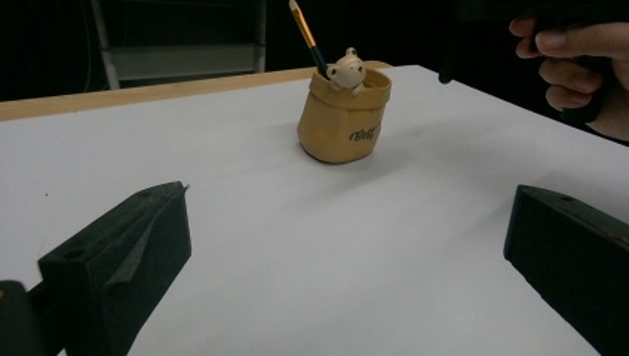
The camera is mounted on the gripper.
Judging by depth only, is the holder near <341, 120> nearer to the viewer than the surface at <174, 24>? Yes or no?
yes
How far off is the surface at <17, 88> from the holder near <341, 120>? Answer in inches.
Around 62.5 inches, point to point.
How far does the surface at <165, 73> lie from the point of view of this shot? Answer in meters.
Maybe 1.587 meters.
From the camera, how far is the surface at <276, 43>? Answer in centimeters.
Somewhere near 174.6 centimeters.
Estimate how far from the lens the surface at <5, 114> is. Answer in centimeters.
I'd say 34.6 centimeters.
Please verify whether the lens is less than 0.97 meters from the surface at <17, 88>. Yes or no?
no
